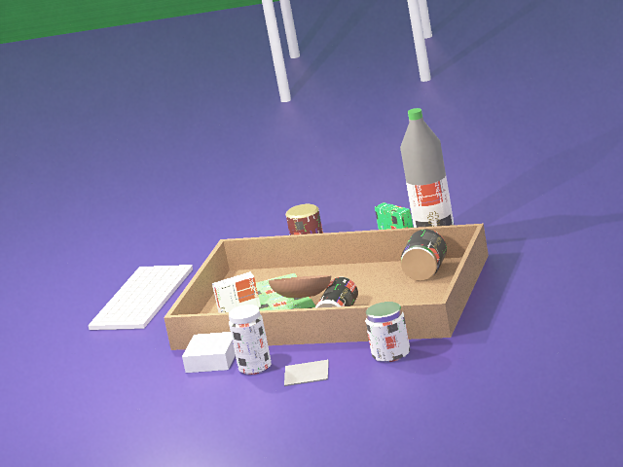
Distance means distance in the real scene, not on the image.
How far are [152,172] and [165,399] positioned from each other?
135.1 cm

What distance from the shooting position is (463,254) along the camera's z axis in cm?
489.2

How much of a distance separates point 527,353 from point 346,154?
4.404ft

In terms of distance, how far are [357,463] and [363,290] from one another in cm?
77.4

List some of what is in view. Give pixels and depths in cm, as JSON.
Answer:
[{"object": "bottle", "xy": [425, 174], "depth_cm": 490.1}, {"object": "bowl", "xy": [300, 286], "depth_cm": 467.1}]

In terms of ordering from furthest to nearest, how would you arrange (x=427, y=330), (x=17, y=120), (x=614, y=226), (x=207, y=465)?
(x=17, y=120) > (x=614, y=226) > (x=427, y=330) > (x=207, y=465)

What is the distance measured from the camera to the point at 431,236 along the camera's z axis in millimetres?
4825

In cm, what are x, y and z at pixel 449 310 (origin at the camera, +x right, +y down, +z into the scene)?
(27.5, 15.5, 453.8)

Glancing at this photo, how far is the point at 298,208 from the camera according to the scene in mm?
5037

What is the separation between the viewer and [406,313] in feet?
14.90

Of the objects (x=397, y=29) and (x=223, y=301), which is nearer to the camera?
(x=223, y=301)

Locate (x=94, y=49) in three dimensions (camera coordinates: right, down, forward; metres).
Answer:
(-0.657, -0.560, 6.888)

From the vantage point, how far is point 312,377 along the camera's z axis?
4473mm

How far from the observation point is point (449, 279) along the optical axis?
4797mm

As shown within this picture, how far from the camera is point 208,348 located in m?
4.60

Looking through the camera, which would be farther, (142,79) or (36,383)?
(142,79)

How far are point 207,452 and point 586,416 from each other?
0.71 metres

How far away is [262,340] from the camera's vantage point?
14.828ft
